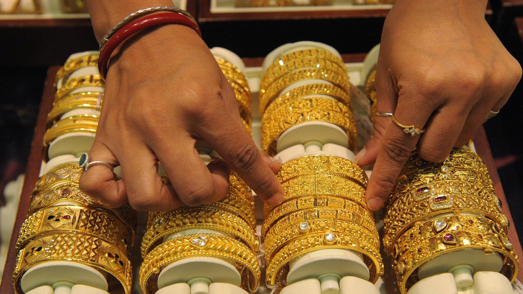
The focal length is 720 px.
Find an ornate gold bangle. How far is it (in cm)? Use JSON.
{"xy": [328, 243], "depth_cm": 42.5}
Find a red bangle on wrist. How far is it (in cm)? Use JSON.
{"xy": [137, 29], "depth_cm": 45.7}
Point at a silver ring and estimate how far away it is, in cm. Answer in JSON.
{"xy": [89, 164], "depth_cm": 42.3}
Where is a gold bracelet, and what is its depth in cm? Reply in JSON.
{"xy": [75, 225], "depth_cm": 44.3}
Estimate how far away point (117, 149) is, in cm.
42.4
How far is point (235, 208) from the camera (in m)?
0.449
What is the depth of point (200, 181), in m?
0.414
